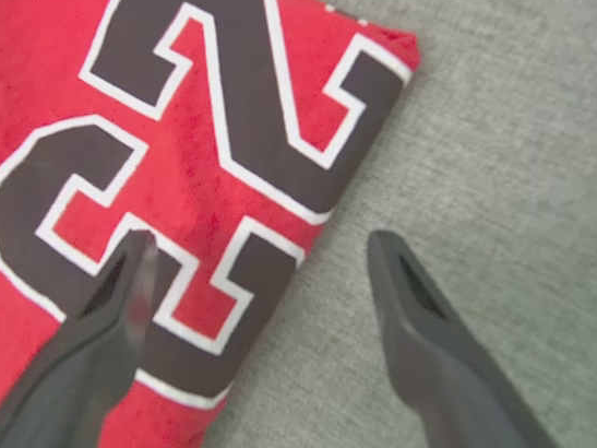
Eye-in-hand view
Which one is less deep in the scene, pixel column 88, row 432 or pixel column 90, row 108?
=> pixel column 88, row 432
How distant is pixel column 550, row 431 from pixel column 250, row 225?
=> around 0.081 m
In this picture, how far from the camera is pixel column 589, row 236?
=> around 0.119 m
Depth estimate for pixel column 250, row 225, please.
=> around 0.118 m
